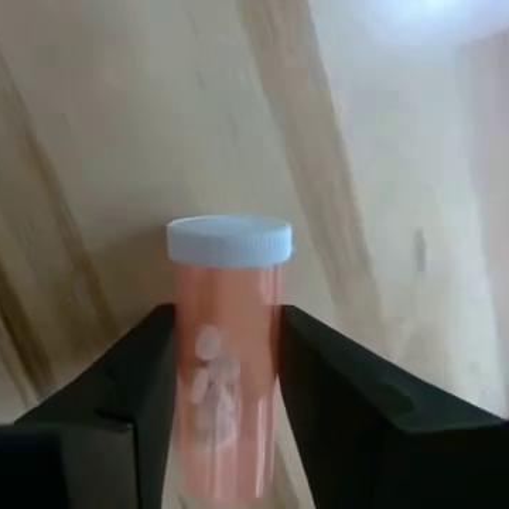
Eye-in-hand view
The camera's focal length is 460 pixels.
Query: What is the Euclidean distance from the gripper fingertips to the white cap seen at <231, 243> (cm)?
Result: 3
